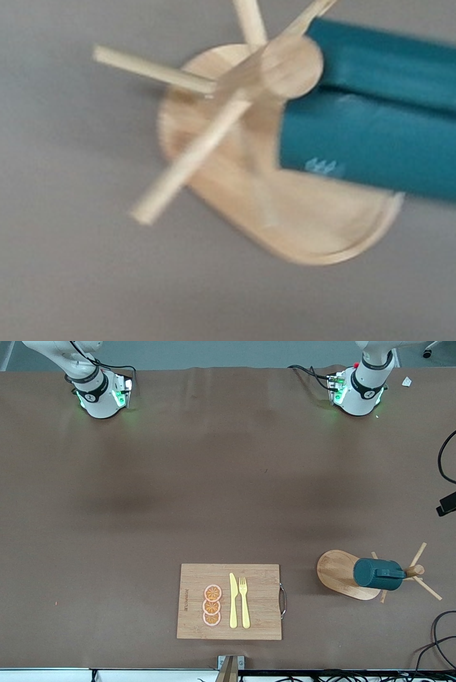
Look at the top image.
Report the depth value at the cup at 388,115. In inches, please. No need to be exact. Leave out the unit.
12

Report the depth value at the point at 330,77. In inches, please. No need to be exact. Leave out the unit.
11

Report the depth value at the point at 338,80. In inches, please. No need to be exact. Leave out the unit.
11

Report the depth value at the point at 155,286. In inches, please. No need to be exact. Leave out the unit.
21

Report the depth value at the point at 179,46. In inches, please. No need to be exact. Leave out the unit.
21

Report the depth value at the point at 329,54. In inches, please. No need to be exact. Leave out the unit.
11

